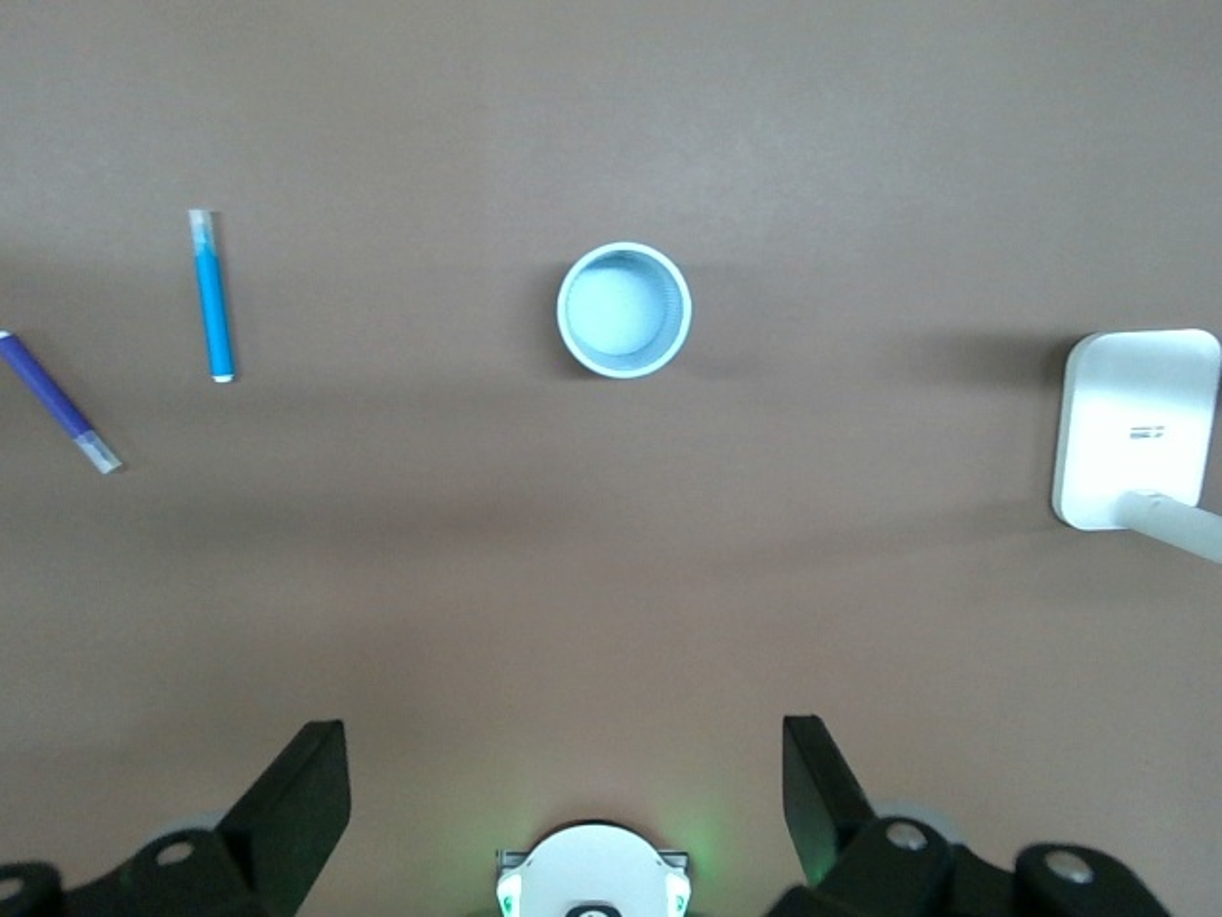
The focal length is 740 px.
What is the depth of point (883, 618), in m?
0.67
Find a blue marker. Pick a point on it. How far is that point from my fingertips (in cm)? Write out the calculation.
Where the fingertips would meet: pixel (566, 730), depth ≈ 16.4 cm
Blue marker: pixel (201, 220), depth ≈ 56.3 cm
Ahead = object depth − fingertip depth = 56.3 − 16.4 = 39.9 cm
Right of the fingertips ≈ -30.7 cm
Down from the fingertips ≈ -24.5 cm
Straight-line distance = √(ahead² + right² + down²) = √(39.9² + (-30.7)² + (-24.5)²) = 56.0 cm
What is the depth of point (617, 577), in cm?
65.0
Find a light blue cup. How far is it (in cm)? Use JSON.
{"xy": [625, 300], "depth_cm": 58.4}
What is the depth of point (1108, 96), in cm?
56.0
